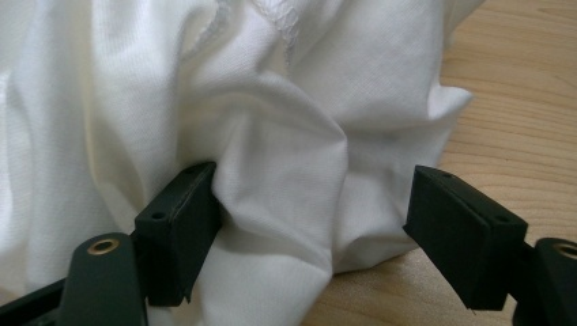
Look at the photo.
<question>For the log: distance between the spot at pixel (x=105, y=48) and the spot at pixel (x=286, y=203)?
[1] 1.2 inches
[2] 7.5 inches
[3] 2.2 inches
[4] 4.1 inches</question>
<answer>[3] 2.2 inches</answer>
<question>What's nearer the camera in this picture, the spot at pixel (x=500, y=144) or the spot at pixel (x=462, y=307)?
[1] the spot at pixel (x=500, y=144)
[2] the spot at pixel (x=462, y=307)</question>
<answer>[2] the spot at pixel (x=462, y=307)</answer>
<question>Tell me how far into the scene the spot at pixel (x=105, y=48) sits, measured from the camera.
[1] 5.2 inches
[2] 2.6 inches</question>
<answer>[2] 2.6 inches</answer>
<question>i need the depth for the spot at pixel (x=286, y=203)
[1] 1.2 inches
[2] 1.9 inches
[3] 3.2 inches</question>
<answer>[3] 3.2 inches</answer>
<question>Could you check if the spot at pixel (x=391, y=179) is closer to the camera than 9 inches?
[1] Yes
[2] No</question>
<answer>[1] Yes</answer>
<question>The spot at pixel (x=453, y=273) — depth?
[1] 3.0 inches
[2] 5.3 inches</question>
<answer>[1] 3.0 inches</answer>
